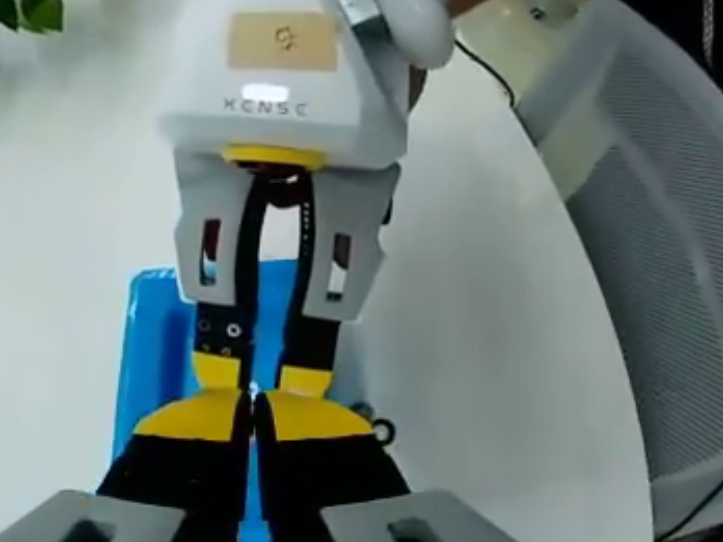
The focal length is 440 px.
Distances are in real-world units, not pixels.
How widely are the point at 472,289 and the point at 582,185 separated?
0.192 metres

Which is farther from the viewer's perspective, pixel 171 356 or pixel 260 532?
pixel 171 356

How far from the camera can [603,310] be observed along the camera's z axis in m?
0.320

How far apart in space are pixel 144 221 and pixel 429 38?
31.6cm

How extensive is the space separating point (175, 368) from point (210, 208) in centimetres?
16.5

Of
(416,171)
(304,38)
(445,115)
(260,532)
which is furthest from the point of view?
(445,115)

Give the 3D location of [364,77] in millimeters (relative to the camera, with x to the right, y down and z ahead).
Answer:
(2, -43, 93)

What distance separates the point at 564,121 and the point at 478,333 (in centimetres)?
24.5

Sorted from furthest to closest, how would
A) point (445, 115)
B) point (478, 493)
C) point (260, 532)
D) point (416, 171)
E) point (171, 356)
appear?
point (445, 115) → point (416, 171) → point (171, 356) → point (478, 493) → point (260, 532)

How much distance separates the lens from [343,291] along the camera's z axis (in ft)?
0.555

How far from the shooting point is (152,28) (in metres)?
0.495

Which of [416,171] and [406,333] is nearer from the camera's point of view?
[406,333]

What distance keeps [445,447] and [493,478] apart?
0.135 ft

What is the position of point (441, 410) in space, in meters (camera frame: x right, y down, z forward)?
(0.056, 0.093, 0.281)

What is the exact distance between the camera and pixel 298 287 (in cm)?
17.5

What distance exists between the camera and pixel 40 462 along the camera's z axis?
230mm

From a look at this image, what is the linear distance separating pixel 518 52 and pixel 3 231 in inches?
79.38

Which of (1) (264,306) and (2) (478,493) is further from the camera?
(1) (264,306)

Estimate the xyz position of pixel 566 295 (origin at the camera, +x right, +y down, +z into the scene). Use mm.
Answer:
(165, 25, 325)

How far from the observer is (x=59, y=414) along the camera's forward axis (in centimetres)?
25.0

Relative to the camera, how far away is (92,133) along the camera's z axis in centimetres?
38.6

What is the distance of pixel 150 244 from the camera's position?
1.073ft

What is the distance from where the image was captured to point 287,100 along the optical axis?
89 millimetres
